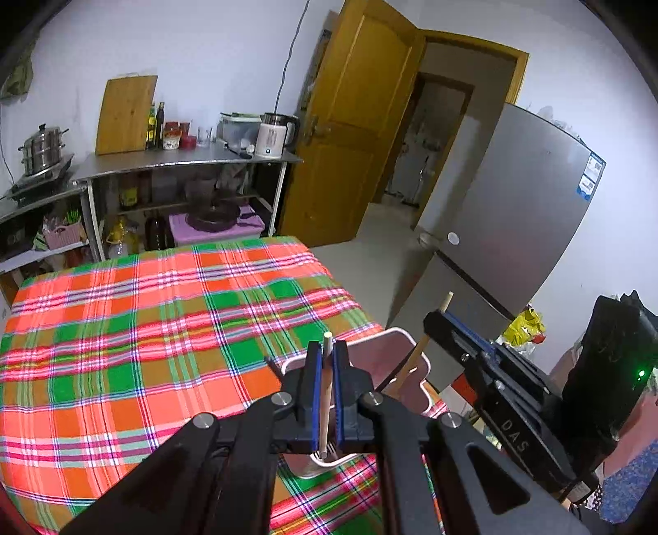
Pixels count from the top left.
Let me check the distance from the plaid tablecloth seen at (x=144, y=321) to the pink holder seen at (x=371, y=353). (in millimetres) 334 millimetres
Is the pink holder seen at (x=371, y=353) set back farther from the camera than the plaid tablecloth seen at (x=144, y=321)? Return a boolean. false
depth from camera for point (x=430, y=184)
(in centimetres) 266.3 centimetres
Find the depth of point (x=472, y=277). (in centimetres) 95.3 centimetres
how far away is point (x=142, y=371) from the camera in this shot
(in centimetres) 26.1 centimetres
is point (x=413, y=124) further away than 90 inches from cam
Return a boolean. true
